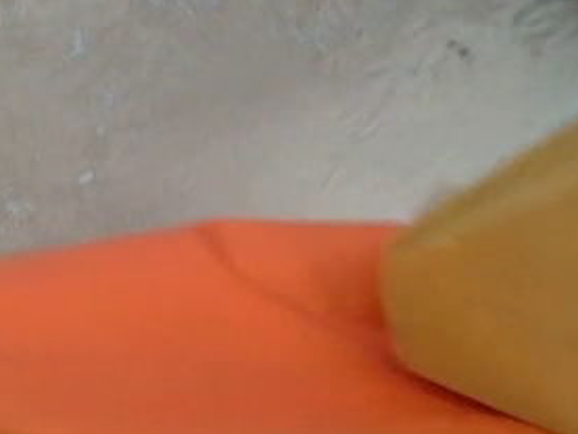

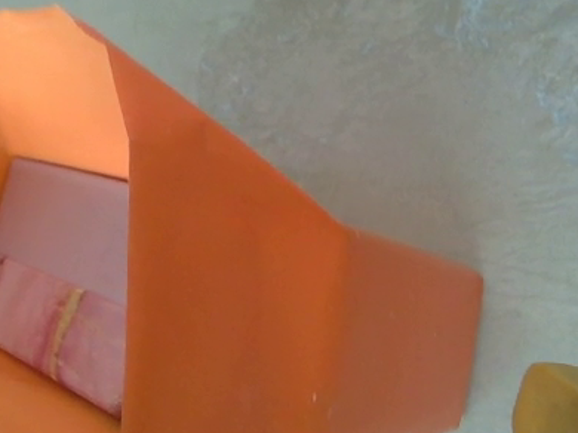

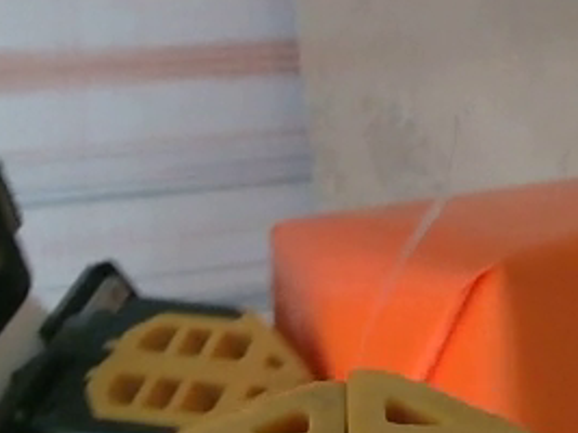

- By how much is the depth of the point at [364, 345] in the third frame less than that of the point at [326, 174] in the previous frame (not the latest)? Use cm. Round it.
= 11
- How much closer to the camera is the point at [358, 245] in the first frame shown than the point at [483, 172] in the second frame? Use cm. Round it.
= 15
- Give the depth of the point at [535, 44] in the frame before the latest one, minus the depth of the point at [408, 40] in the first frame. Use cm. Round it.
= -7
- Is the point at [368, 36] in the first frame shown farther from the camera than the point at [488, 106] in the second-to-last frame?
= yes
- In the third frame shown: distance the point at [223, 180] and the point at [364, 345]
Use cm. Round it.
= 61
